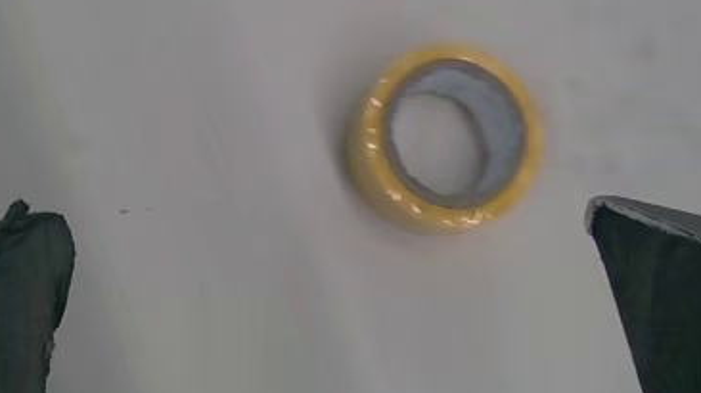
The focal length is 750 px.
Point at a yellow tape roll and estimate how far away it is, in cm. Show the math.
Location: (464, 75)
Edges: (377, 210), (514, 73)
Size in pixels = √((514 - 377)² + (210 - 73)²) = 194 px
Actual size ≈ 4.8 cm
Distance = focal length × actual size / size in pixels = 750 × 4.8 / 194 = 18.6 cm
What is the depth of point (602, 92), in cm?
20.4
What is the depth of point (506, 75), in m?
0.185
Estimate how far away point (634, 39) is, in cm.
21.0
